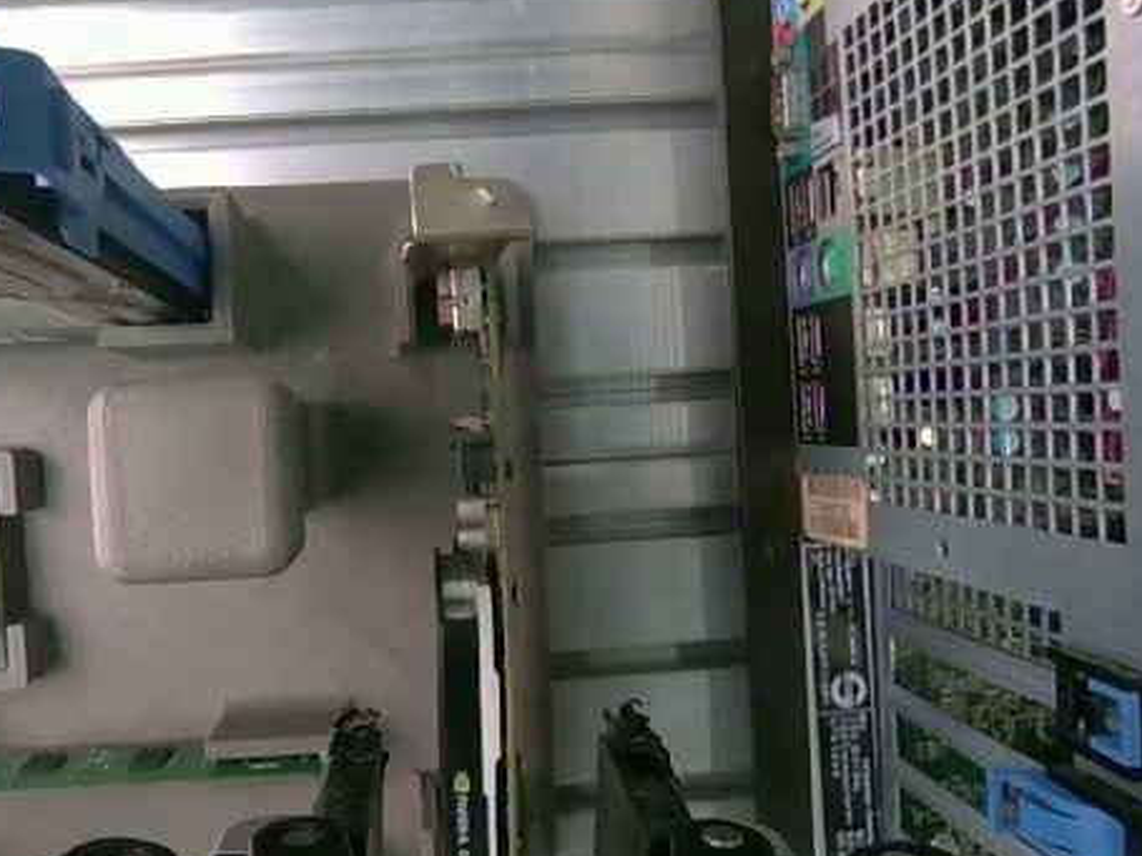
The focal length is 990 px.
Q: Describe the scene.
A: Computer parts, including a graphics card standing on edge, sit in a grey holder with shaped supports. A ridged metal surface lies beside it, and a computer case with a mesh panel and rear ports is on the right. Two dark gripper fingers with frayed tips reach in from the bottom.
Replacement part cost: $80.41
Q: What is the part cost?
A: $80.41
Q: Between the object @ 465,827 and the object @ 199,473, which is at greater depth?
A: Probably the object @ 465,827.
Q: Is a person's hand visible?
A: No, there is no person's hand in view.
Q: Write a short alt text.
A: A robot gripper approaches a graphics card held in a grey fixture beside a computer case.
